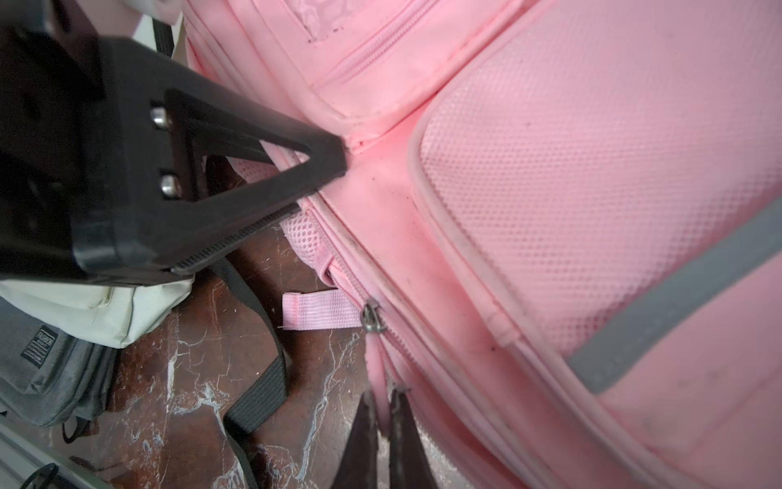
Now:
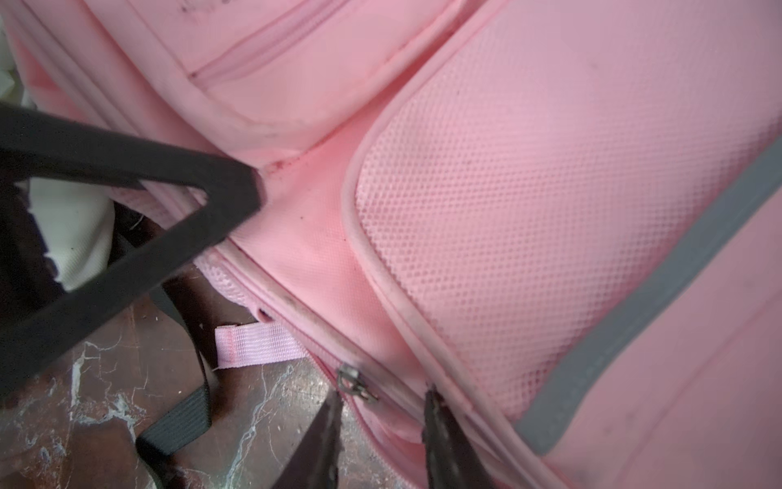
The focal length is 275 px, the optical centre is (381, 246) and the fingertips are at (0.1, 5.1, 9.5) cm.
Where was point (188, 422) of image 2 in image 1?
[268, 395]
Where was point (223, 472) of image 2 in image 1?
[300, 445]
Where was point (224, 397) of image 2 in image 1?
[297, 372]
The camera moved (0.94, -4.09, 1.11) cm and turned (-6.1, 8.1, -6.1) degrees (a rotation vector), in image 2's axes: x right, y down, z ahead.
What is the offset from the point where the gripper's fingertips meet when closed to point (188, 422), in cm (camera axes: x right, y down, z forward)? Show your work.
In image 1: (268, 395)
Lens distortion: small
Corrected for the turn = (268, 395) rotated by (6.1, -8.1, 6.1) degrees = (212, 353)
Disparity in y = 353 − 422 = -69 px
Pixels from centre = 353 − 246 = 107 px
Depth = (focal length × move down − pixels from centre × move ahead) ÷ disparity = (275 × (-4.09) − 107 × 1.11) ÷ (-69) = (-1124.75 − 118.77) ÷ (-69) = -1243.52 ÷ (-69) = 18.0 cm
Right of the camera ≈ -12.7 cm
Down from the camera ≈ 10.8 cm
Offset = (right, down, depth) − fingertips = (-12.7, 10.8, 18.0) − (0.1, 5.1, 9.5) = (-12.8, 5.7, 8.5) cm
If I closed now, would that point be between the fingertips? no
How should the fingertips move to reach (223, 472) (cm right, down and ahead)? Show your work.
In image 1: (300, 445)
Lens distortion: small
Corrected for the turn = (300, 445) rotated by (6.1, -8.1, 6.1) degrees = (243, 402)
Disparity in y = 402 − 472 = -70 px
Pixels from centre = 402 − 246 = 156 px
Depth = (focal length × move down − pixels from centre × move ahead) ÷ disparity = (275 × (-4.09) − 156 × 1.11) ÷ (-70) = (-1124.75 − 173.16) ÷ (-70) = -1297.91 ÷ (-70) = 18.5 cm
Right of the camera ≈ -10.7 cm
Down from the camera ≈ 14.3 cm
Offset = (right, down, depth) − fingertips = (-10.7, 14.3, 18.5) − (0.1, 5.1, 9.5) = (-10.8, 9.2, 9.0) cm
If I closed now, would that point be between the fingertips? no
